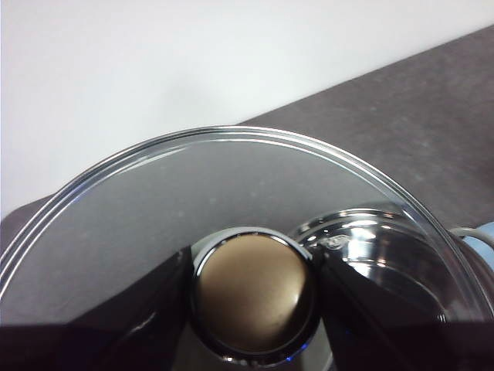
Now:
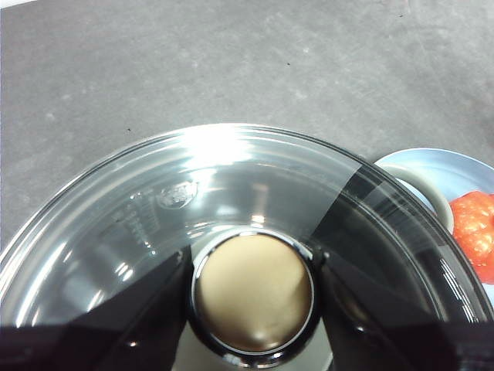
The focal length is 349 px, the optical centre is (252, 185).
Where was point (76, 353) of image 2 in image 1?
on the gripper
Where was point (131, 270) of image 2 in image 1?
hidden
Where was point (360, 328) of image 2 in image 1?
on the gripper
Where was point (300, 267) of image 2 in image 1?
moved
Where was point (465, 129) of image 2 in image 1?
out of view
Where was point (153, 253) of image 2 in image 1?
hidden
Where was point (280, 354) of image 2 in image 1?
moved
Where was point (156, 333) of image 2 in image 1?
on the gripper
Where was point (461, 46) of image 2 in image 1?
out of view
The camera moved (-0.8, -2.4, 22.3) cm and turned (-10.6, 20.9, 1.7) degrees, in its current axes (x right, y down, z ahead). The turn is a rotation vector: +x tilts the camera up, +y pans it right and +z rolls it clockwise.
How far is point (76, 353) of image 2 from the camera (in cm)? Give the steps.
In image 1: it moves with the camera, so can't triangulate
Depth by eye ≈ 6.4 cm
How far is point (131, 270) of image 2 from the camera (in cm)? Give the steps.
In image 1: hidden, so can't triangulate
Depth by eye ≈ 21.8 cm
